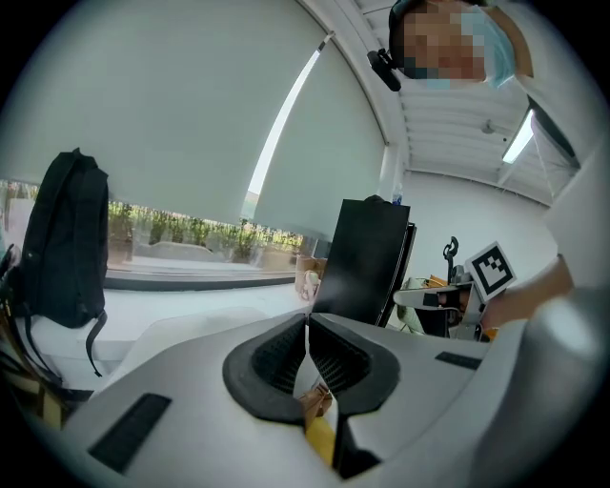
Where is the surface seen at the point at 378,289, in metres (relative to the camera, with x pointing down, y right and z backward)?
(0.216, 0.341, -0.599)

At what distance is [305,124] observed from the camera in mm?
717

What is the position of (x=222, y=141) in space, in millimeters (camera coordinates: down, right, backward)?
(-413, -336, -466)

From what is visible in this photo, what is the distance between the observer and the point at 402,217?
1.879ft

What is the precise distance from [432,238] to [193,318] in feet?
10.918

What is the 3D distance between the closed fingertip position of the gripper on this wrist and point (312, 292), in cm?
78.8

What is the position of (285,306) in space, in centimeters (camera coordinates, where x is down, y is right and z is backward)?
(35.6, -10.7, -75.0)

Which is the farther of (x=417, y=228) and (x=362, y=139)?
(x=417, y=228)

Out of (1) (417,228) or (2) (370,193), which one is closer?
(2) (370,193)

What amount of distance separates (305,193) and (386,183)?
1.669 meters

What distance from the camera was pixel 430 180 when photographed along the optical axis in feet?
7.380

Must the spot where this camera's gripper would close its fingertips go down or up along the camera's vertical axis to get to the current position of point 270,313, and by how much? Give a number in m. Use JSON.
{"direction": "down", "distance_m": 0.292}

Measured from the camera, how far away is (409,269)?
237.0cm

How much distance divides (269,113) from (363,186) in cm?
128.4

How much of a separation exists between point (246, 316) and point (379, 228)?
66.2 cm

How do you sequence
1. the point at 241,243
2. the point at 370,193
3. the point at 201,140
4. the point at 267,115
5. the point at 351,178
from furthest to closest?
the point at 370,193
the point at 351,178
the point at 241,243
the point at 267,115
the point at 201,140

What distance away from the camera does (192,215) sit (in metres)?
0.490

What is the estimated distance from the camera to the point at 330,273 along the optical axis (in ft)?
2.484

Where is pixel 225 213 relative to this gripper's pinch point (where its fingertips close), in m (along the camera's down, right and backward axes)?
(-0.182, -0.367, -0.484)

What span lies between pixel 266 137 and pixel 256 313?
2.544 ft

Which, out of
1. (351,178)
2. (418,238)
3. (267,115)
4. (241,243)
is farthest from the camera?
(418,238)

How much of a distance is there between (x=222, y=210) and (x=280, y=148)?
42.6 centimetres

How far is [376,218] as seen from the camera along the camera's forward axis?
0.644 metres

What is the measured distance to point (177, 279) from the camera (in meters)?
0.530

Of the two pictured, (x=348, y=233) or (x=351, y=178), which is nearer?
(x=348, y=233)

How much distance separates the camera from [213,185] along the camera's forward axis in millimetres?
510

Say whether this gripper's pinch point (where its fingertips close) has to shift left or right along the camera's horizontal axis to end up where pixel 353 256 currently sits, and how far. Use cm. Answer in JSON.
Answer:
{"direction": "right", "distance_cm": 23.4}
